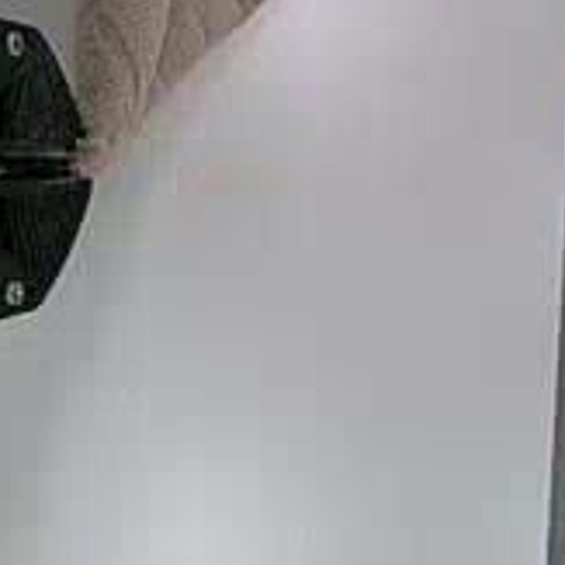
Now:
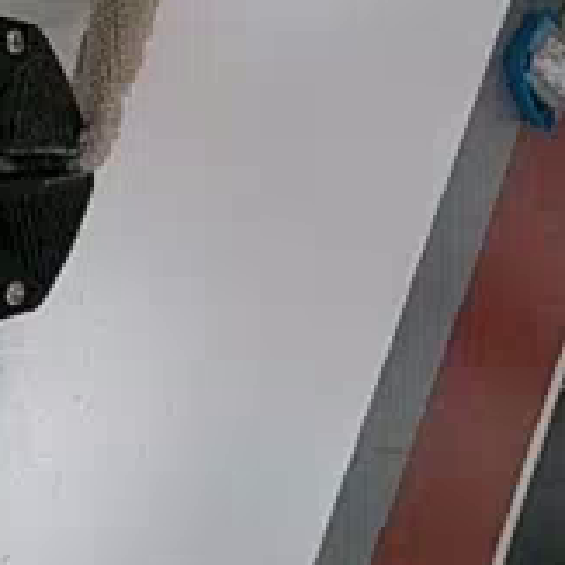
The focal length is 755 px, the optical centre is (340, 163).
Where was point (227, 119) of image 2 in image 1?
[326, 338]
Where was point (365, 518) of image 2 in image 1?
out of view
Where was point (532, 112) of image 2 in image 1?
out of view
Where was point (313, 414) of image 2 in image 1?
out of view
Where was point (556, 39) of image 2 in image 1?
out of view
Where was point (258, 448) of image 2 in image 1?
out of view
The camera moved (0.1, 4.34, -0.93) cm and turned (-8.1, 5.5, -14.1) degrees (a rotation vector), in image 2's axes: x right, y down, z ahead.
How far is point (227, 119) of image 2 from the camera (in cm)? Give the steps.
In image 1: (326, 338)
Lens distortion: small
With the camera's turn undone = (326, 338) rotated by (8.1, -5.5, 14.1) degrees = (226, 213)
Parallax in y = 213 - 119 = 94 px
Pixels from centre = 213 - 163 = 50 px
Depth = (focal length * move down - pixels from centre * move ahead) / parallax = (755 * 4.34 - 50 * (-0.93)) / 94 = (3276.7 - (-46.5)) / 94 = 3323.2 / 94 = 35.4 cm
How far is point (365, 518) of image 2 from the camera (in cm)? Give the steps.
In image 1: out of view, so can't triangulate
Depth ≈ 197.0 cm
